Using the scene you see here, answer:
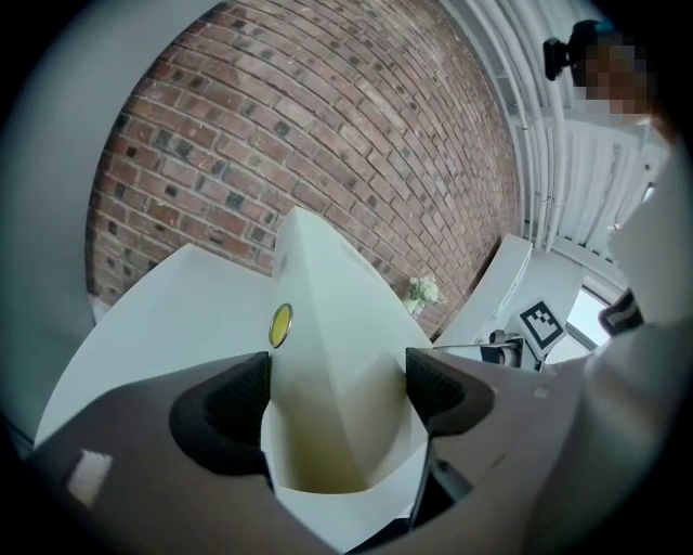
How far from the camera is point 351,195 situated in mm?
509

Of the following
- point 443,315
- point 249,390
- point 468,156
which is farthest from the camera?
point 443,315

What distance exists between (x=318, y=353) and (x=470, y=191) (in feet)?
3.703

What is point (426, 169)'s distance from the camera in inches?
22.51

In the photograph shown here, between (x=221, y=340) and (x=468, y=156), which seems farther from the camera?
(x=468, y=156)

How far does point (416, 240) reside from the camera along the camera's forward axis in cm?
72.6

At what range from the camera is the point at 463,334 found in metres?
1.268

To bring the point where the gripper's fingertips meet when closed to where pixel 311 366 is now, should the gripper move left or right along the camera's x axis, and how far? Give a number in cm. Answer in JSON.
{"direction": "left", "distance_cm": 2.5}

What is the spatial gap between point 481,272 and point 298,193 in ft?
5.587

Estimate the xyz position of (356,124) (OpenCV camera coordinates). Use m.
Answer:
(0.039, -0.471, 0.400)

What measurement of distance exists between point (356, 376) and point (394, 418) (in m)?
0.037

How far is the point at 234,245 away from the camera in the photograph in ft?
1.405

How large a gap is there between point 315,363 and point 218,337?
257mm

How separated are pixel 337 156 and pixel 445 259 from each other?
0.846 metres

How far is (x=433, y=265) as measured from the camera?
876 millimetres

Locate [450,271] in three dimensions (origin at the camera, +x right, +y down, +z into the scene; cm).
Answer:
(73.4, -2.5, 100.7)

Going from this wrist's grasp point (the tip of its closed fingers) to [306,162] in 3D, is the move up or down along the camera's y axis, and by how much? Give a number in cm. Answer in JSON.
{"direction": "up", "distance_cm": 37.8}

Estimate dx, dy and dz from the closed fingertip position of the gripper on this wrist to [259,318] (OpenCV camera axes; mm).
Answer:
(-199, 44, 228)

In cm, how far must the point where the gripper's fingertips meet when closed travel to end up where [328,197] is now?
48.0

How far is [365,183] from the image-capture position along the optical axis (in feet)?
1.665

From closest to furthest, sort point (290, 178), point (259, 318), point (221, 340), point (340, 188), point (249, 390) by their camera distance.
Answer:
point (249, 390) → point (221, 340) → point (259, 318) → point (290, 178) → point (340, 188)

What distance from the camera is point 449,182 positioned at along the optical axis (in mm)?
655

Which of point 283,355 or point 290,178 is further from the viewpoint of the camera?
point 290,178

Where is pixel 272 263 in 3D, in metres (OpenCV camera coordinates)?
(-0.233, -0.036, 0.504)

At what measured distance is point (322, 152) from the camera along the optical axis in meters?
0.410

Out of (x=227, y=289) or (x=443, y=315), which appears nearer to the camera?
(x=227, y=289)

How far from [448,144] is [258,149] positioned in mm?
785
